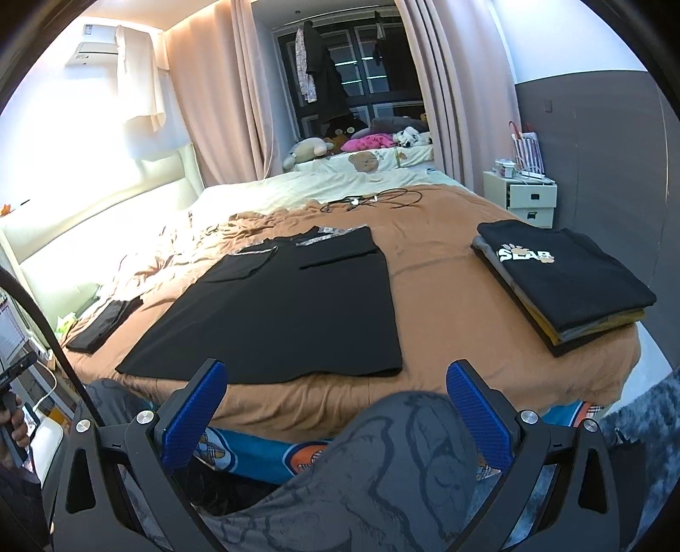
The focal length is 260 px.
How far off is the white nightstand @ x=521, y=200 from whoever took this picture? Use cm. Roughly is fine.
136 centimeters.
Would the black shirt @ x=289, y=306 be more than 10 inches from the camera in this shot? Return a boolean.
True
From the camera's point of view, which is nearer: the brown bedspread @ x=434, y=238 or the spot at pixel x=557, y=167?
The brown bedspread @ x=434, y=238.
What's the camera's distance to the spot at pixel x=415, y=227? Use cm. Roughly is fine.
77 centimeters.
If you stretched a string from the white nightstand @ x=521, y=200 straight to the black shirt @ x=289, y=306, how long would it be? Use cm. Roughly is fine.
160 centimeters.
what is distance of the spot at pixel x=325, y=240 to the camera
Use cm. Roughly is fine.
82 centimeters.
